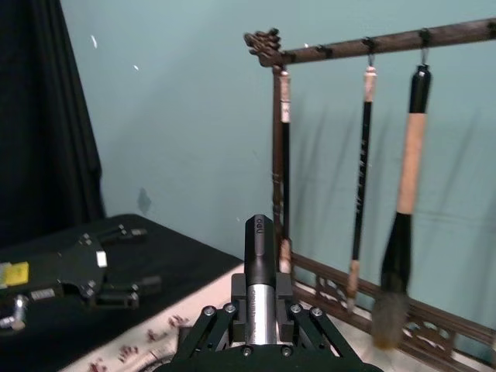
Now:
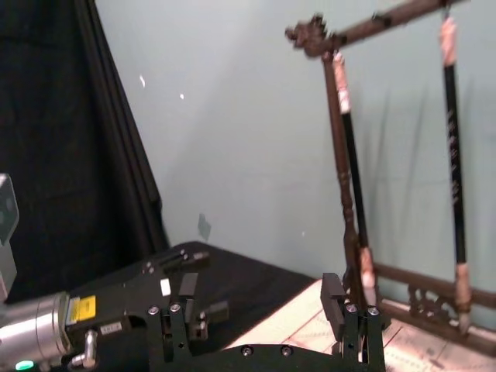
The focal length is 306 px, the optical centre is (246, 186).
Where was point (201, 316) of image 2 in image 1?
[134, 288]
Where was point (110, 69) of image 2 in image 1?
[57, 20]
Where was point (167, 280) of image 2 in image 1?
[103, 252]
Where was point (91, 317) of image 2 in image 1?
[22, 283]
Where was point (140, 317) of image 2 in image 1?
[74, 285]
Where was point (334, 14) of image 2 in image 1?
[291, 25]
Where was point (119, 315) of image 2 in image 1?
[52, 283]
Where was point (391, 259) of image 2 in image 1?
[309, 248]
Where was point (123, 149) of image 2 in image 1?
[65, 111]
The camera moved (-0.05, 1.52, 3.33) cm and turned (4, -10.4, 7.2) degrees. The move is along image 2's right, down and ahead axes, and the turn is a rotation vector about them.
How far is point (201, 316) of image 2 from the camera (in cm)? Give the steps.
Match in image 1: (134, 288)
Lens distortion: small
Without the rotation = (134, 288) rotated by (-4, 10.4, -7.2) degrees = (206, 317)
Parallax in x = 206 - 201 = 5 px, too small to triangulate
Depth by eye ~ 28.7 cm
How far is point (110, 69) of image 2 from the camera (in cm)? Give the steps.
Match in image 1: (57, 20)
Lens distortion: small
Without the rotation = (57, 20) rotated by (-4, 10.4, -7.2) degrees = (116, 78)
Parallax in y = 78 - 69 = 9 px, too small to triangulate
Depth by eye ~ 86.5 cm
